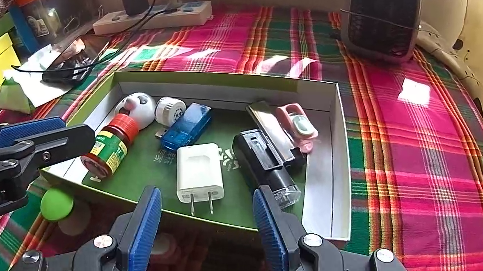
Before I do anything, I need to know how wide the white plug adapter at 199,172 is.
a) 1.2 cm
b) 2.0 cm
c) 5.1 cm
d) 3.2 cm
d)
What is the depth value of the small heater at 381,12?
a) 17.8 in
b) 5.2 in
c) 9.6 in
c)
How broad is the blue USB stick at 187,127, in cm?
2.6 cm
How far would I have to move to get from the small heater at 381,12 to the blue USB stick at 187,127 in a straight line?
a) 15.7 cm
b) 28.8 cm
b)
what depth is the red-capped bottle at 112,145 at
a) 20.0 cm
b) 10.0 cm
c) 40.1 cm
a)
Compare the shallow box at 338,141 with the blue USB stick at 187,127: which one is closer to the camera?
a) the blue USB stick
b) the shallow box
b)
